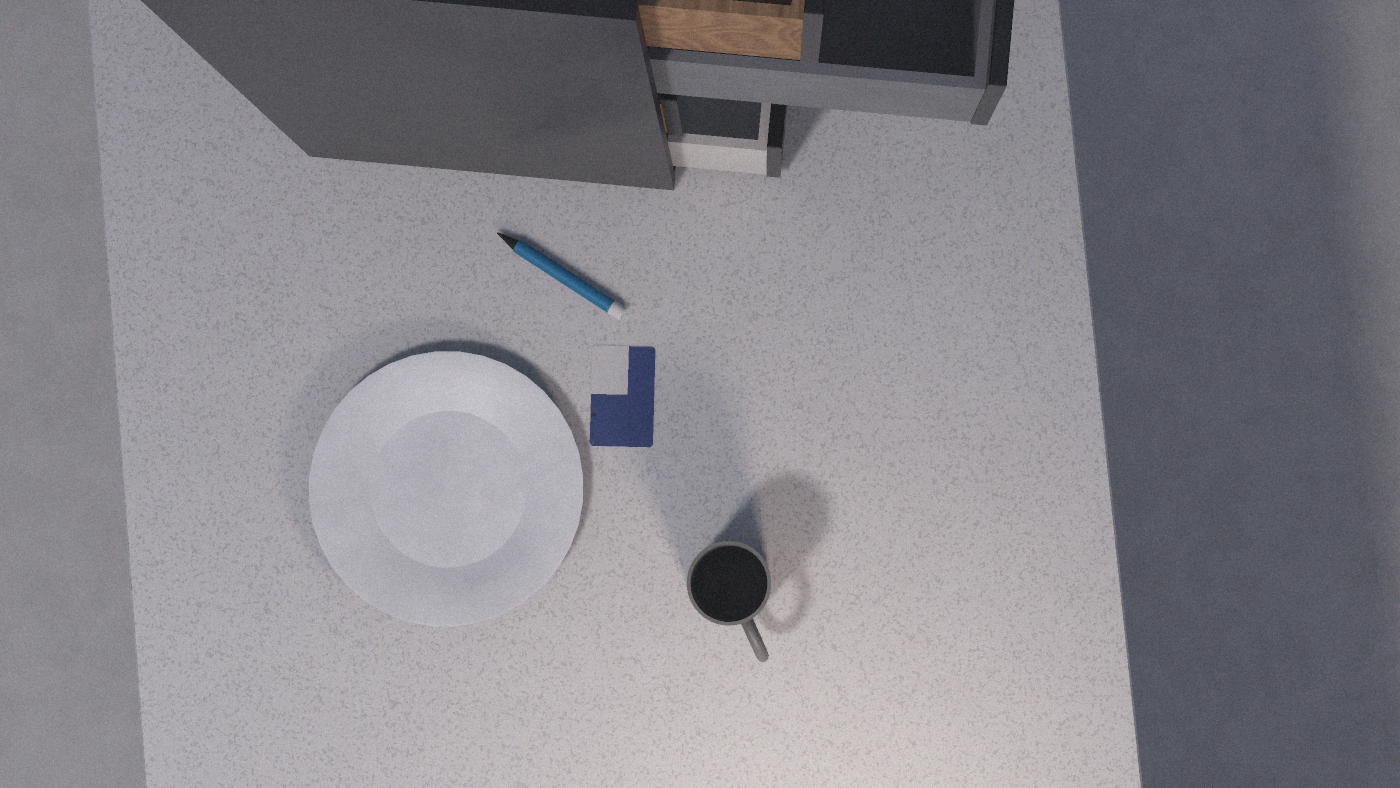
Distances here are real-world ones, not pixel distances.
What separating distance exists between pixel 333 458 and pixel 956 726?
0.57m

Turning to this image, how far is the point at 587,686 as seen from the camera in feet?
6.74

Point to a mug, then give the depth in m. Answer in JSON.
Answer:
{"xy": [731, 588], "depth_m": 2.052}

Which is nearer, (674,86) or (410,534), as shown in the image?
(674,86)

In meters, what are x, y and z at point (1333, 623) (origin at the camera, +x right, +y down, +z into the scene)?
(0.700, 0.253, 2.678)

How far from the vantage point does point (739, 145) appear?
195.4 centimetres

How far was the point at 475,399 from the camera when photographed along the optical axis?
206.5 centimetres

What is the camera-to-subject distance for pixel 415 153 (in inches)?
79.53

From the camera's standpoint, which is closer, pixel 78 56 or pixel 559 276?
pixel 559 276

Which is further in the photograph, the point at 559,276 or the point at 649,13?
the point at 559,276

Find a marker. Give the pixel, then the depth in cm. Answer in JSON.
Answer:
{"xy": [565, 276], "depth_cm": 206.7}

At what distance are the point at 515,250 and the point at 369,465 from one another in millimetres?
221

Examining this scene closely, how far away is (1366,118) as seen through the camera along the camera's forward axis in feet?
8.92

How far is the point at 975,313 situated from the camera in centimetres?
206.8

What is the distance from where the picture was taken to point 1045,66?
2.08 m

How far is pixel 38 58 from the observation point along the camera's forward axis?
276.3cm

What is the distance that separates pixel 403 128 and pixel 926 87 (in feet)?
1.52

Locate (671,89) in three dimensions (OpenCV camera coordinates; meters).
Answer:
(-0.020, -0.219, 1.741)

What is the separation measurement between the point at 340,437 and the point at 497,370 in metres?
0.14
